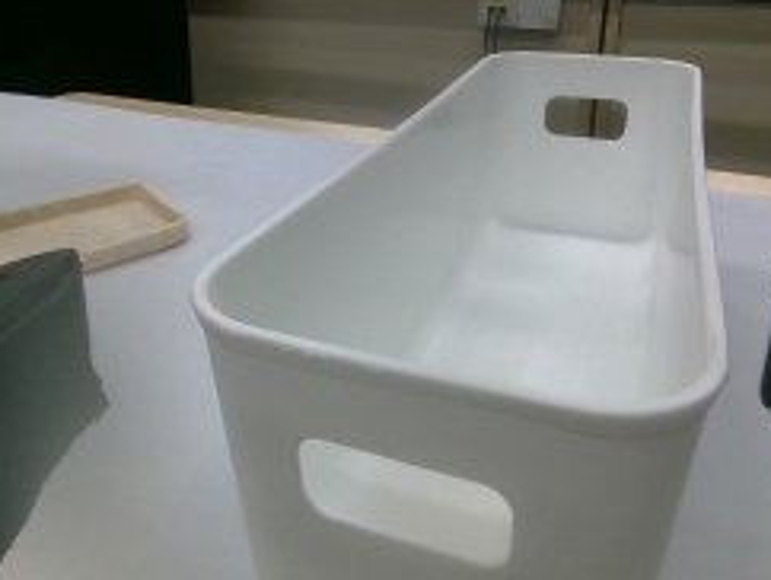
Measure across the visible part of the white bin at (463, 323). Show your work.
Physical size: about 9.1 cm
Opposite edges: (205, 331), (721, 331)
Size in the image = 721 - 205 = 516 px
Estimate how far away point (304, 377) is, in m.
0.122
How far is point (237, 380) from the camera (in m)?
0.131
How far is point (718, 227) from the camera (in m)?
0.380
